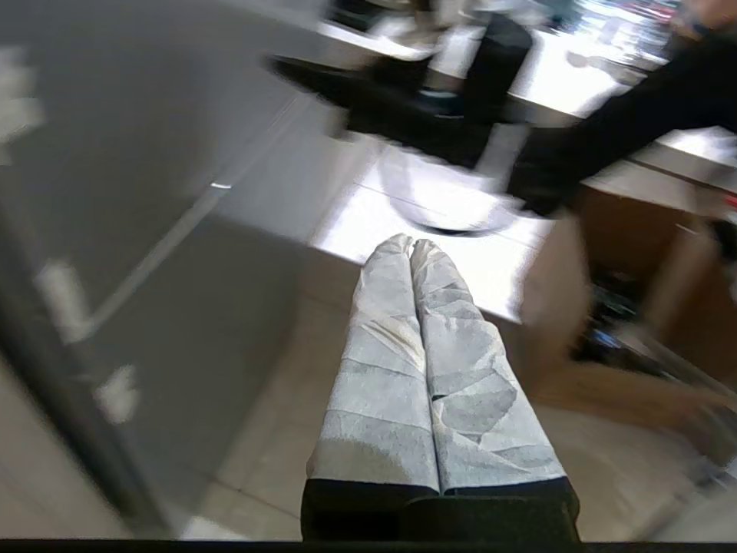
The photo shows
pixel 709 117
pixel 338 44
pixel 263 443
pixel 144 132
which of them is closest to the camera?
pixel 709 117

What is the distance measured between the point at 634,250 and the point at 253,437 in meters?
1.219

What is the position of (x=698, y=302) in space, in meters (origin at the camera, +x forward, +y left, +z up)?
(1.344, -0.892, -0.069)

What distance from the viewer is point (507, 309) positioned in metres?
1.647

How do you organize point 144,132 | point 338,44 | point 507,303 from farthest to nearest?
point 507,303 > point 338,44 > point 144,132

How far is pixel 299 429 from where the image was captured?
1242 millimetres

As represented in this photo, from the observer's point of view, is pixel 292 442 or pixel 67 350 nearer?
pixel 67 350

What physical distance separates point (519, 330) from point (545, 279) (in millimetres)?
197

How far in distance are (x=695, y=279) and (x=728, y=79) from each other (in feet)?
3.993

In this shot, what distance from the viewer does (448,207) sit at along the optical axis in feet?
6.053

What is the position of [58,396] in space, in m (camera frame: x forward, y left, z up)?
(0.609, 0.382, -0.148)

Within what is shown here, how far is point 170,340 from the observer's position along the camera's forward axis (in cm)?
71.3

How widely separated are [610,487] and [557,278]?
22.16 inches

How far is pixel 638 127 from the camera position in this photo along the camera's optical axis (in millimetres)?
388

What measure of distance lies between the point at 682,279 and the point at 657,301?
0.101 meters

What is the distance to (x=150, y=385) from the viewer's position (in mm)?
696

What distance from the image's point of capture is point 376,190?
191.5 centimetres

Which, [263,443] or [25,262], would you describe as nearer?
[25,262]

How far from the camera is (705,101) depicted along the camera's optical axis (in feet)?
1.164

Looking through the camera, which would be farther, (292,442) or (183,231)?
(292,442)

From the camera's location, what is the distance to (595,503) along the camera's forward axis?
4.026 feet

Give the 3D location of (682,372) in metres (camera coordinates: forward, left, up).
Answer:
(1.309, -0.830, -0.254)

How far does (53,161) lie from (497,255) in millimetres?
1588
